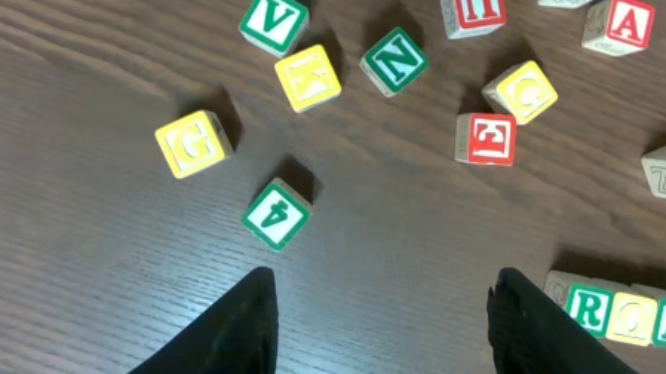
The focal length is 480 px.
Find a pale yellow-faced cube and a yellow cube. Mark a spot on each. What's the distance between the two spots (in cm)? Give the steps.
Pale yellow-faced cube: at (519, 94), depth: about 29.3 cm
Yellow cube: at (306, 71), depth: about 27.7 cm
Difference in the image plane: about 12.8 cm
Depth difference = 29.3 - 27.7 = 1.6 cm
Distance = sqrt(difference in the image plane^2 + depth difference^2) = sqrt(12.8^2 + 1.6^2) = 12.9 cm
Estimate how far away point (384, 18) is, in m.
0.314
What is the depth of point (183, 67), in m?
0.298
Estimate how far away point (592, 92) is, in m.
0.331
